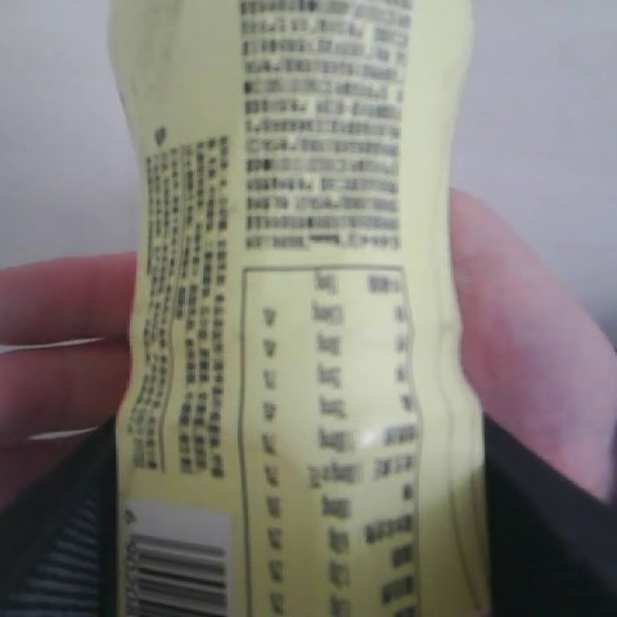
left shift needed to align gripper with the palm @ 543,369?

Nope

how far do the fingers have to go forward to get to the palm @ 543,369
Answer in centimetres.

2.1 cm

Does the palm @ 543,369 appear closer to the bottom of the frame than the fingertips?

Nope

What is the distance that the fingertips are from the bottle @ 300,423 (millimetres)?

45 mm

